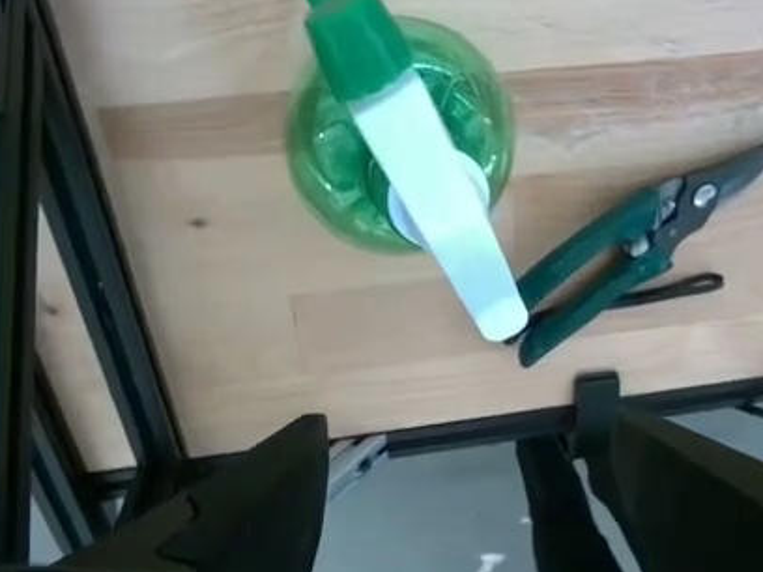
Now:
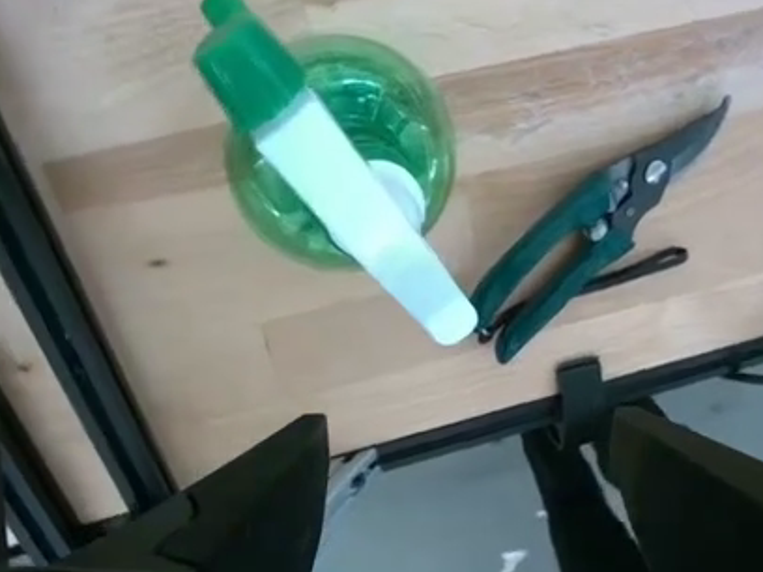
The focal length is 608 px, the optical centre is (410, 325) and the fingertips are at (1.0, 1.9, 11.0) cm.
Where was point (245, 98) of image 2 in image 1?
[352, 68]
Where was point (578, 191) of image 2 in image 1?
[625, 205]
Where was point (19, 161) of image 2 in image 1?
[77, 104]
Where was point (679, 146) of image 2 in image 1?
[731, 173]
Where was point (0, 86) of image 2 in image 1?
[68, 27]
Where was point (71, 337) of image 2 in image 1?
[104, 286]
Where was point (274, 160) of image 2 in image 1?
[366, 134]
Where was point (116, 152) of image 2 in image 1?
[173, 107]
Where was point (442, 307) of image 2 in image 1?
[496, 301]
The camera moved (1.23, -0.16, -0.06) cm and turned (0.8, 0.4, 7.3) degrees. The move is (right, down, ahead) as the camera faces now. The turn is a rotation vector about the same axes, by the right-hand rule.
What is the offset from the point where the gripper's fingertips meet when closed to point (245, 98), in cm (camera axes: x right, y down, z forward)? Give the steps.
Same point in image 1: (352, 68)
Lens distortion: small
With the camera's turn undone = (352, 68) rotated by (-0.8, -0.4, -7.3) degrees = (317, 87)
Disparity in x = 317 − 245 = 72 px
Pixels from centre = 317 − 410 = -93 px
Depth = (focal length × move right − pixels from centre × move ahead) / disparity = (608 × 1.23 − (-93) × (-0.06)) / 72 = (747.84 − 5.58) / 72 = 742.26 / 72 = 10.3 cm
Right of the camera = (x − centre x) × depth / focal length = (245 − 410) × 10.3 / 608 = -2.8 cm
Down from the camera = (y − centre y) × depth / focal length = (98 − 325) × 10.3 / 608 = -3.8 cm
From the fingertips = (right, down, depth) − fingertips = (-2.8, -3.8, 10.3) − (1.0, 1.9, 11.0) = (-3.8, -5.7, -0.7) cm
Between the fingers? no
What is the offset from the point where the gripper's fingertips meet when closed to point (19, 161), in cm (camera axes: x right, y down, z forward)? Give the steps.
Same point in image 1: (77, 104)
Lens distortion: small
With the camera's turn undone = (77, 104) rotated by (-0.8, -0.4, -7.3) degrees = (48, 157)
Disparity in x = 48 − 19 = 29 px
Pixels from centre = 48 − 410 = -362 px
Depth = (focal length × move right − pixels from centre × move ahead) / disparity = (608 × 1.23 − (-362) × (-0.06)) / 29 = (747.84 − 21.72) / 29 = 726.12 / 29 = 25.0 cm
Right of the camera ≈ -16.3 cm
Down from the camera ≈ -6.8 cm
From the fingertips = (right, down, depth) − fingertips = (-16.3, -6.8, 25.0) − (1.0, 1.9, 11.0) = (-17.3, -8.7, 14.0) cm
Between the fingers? no
